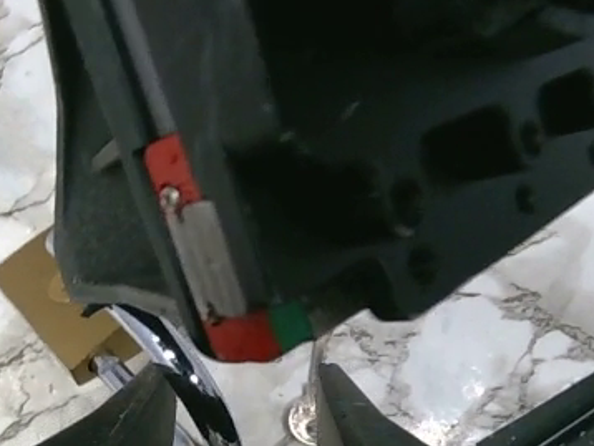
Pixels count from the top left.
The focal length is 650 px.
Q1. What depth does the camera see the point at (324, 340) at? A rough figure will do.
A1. 23 cm

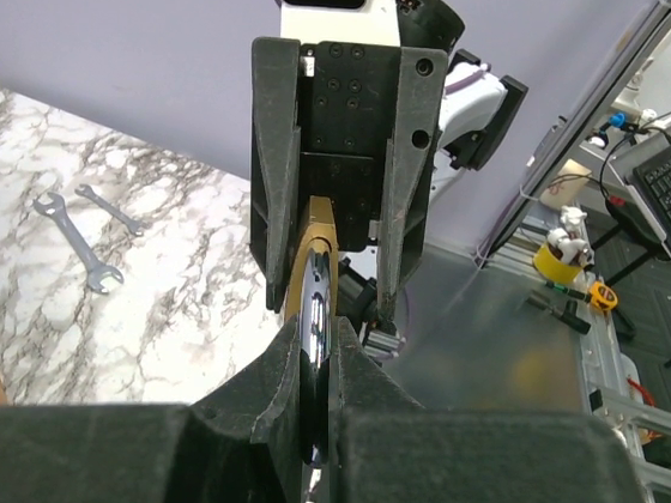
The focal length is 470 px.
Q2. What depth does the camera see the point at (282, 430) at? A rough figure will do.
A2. 7 cm

